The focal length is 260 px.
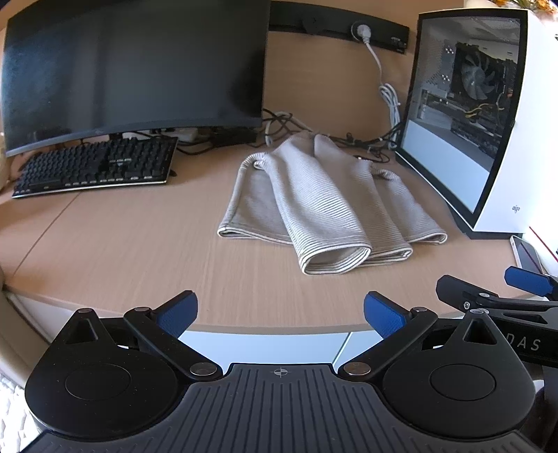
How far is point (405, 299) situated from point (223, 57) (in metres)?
0.465

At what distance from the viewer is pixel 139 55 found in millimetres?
360

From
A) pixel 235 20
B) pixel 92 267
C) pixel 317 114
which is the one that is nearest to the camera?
pixel 92 267

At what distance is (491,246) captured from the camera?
0.342 metres

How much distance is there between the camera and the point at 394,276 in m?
0.286

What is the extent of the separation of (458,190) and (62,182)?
74.8 centimetres

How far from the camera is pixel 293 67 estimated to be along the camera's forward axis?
0.534 metres

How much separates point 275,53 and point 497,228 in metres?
0.596

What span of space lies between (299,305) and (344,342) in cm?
6.4

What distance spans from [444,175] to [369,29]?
363mm

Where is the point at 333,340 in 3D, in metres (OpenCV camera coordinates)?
(0.054, 0.118, 0.243)

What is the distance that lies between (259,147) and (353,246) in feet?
1.290

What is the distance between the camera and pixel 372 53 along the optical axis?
1.519ft

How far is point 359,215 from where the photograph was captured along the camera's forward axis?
1.101 feet

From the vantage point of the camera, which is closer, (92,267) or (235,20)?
(92,267)

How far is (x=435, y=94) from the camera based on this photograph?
1.387 feet

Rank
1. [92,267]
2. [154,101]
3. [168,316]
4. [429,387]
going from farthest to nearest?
1. [154,101]
2. [92,267]
3. [168,316]
4. [429,387]

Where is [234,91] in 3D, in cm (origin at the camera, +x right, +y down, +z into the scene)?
(-8.1, -23.7, 41.2)

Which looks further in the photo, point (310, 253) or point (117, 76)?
point (117, 76)

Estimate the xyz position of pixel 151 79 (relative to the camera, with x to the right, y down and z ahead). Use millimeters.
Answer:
(-242, -274, 390)

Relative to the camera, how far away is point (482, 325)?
6.8 cm

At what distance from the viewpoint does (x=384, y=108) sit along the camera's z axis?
589mm
